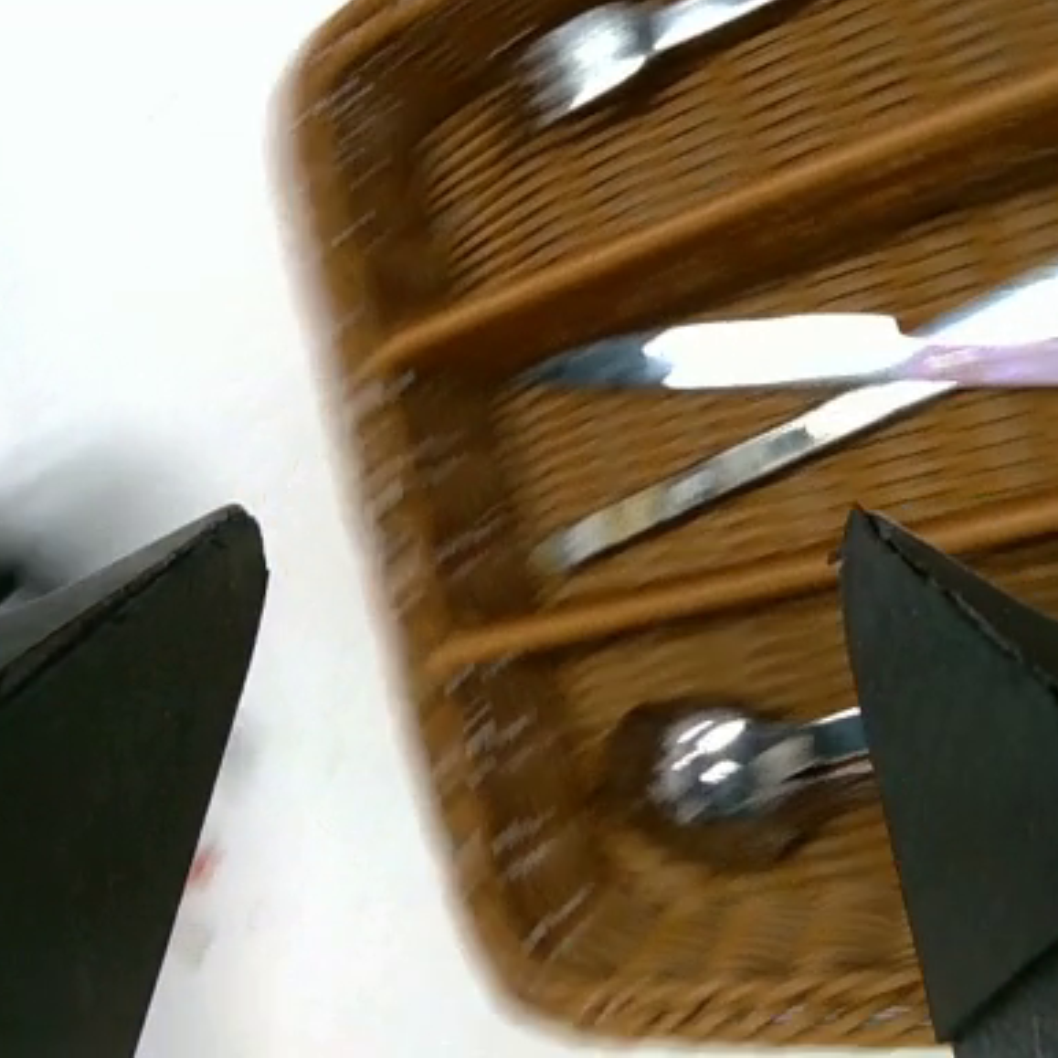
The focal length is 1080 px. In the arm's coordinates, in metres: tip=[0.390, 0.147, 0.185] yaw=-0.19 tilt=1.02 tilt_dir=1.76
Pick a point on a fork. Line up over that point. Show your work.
Fork: pixel (620, 31)
Going straight down, the gripper lands at: (887, 493)
Error right in the picture ~ -0.072 m
Error up in the picture ~ 0.133 m
Picture right, in the arm's axes = (cos(yaw), sin(yaw)) = (cos(-0.19), sin(-0.19)) = (0.982, -0.189)
Picture up, in the arm's axes = (-sin(yaw), cos(yaw)) = (0.189, 0.982)
Move = error right * picture right + error up * picture up = -0.072 * (0.982, -0.189) + 0.133 * (0.189, 0.982) = (-0.046, 0.144) m
New position = tip + move = (0.390, 0.147) + (-0.046, 0.144) = (0.344, 0.291) m
Length of the move = sqrt((-0.046)**2 + 0.144**2) = 0.151 m
Already lined up (within 0.02 m)? 0.151 >= 0.02, so no
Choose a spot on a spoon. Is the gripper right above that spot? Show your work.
Spoon: pixel (722, 768)
Going straight down, the gripper lands at: (887, 493)
Error right in the picture ~ -0.045 m
Error up in the picture ~ -0.080 m
Picture right, in the arm's axes = (cos(yaw), sin(yaw)) = (cos(-0.19), sin(-0.19)) = (0.982, -0.189)
Picture up, in the arm's axes = (-sin(yaw), cos(yaw)) = (0.189, 0.982)
Move = error right * picture right + error up * picture up = -0.045 * (0.982, -0.189) + (-0.080) * (0.189, 0.982) = (-0.059, -0.070) m
New position = tip + move = (0.390, 0.147) + (-0.059, -0.070) = (0.331, 0.077) m
Length of the move = sqrt((-0.059)**2 + (-0.070)**2) = 0.092 m
Lined up (within 0.02 m)? 0.092 >= 0.02, so no
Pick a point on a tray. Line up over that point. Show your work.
Tray: pixel (354, 267)
Going straight down, the gripper lands at: (887, 493)
Error right in the picture ~ -0.146 m
Error up in the picture ~ 0.065 m
Picture right, in the arm's axes = (cos(yaw), sin(yaw)) = (cos(-0.19), sin(-0.19)) = (0.982, -0.189)
Picture up, in the arm's axes = (-sin(yaw), cos(yaw)) = (0.189, 0.982)
Move = error right * picture right + error up * picture up = -0.146 * (0.982, -0.189) + 0.065 * (0.189, 0.982) = (-0.131, 0.091) m
New position = tip + move = (0.390, 0.147) + (-0.131, 0.091) = (0.259, 0.238) m
Length of the move = sqrt((-0.131)**2 + 0.091**2) = 0.160 m
Already lined up (within 0.02 m)? 0.160 >= 0.02, so no
